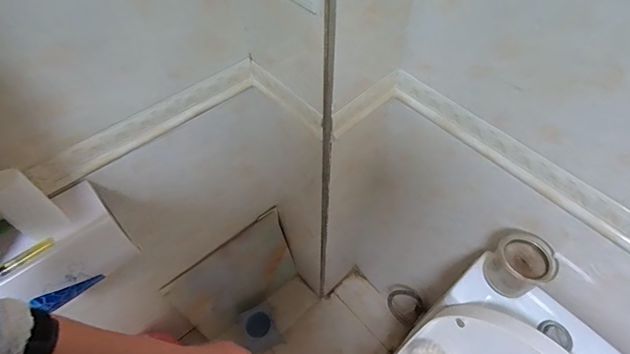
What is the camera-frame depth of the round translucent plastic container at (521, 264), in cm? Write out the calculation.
Opposite edges: (485, 279), (550, 246)
Real span across the view ≈ 13.1 cm
Span in the image = √((550 − 485)² + (279 − 246)²) = 73 px
Focal length ≈ 370 px
Depth = focal length × real span ÷ span in the image = 370 × 13.1 ÷ 73 = 66.4 cm
